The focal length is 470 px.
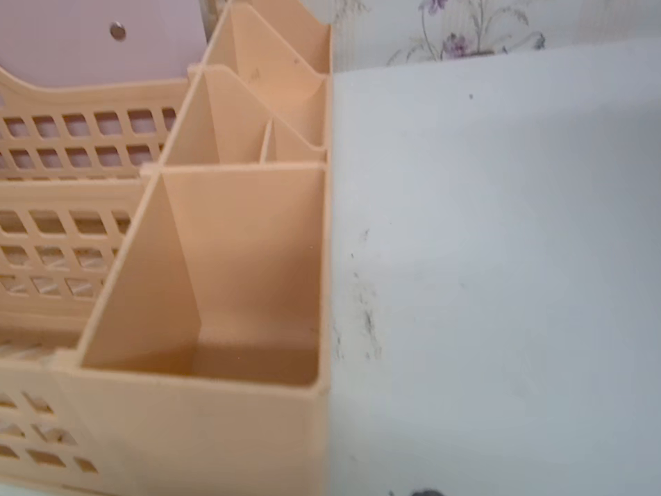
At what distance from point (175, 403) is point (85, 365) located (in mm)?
26

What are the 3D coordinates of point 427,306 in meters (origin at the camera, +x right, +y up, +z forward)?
(0.042, -0.026, 0.241)

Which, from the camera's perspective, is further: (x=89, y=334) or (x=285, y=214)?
(x=285, y=214)

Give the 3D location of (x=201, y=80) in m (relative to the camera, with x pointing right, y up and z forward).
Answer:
(-0.059, 0.072, 0.205)

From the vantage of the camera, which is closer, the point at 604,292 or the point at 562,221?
the point at 604,292

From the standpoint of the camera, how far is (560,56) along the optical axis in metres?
0.406

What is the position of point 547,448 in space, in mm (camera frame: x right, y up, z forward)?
(75, -69, 198)

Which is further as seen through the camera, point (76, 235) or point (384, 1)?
point (384, 1)

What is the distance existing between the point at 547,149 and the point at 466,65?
11.0 cm

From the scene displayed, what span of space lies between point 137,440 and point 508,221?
0.223 metres

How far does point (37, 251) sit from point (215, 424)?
0.431 ft

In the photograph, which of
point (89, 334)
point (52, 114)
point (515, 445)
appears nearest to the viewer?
point (89, 334)

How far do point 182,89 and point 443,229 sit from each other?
155 millimetres

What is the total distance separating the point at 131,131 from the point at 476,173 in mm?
204

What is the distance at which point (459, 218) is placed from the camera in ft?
0.929

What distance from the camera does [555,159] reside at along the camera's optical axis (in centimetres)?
31.8

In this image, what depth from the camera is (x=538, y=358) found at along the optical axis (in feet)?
0.737

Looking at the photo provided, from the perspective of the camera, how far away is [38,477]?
0.517 feet

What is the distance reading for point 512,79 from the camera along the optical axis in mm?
384

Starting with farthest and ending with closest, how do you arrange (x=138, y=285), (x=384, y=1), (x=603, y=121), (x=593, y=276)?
1. (x=384, y=1)
2. (x=603, y=121)
3. (x=593, y=276)
4. (x=138, y=285)

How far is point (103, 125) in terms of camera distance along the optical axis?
233mm

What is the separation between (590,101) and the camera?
1.186ft

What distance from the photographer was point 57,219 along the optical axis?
186 millimetres
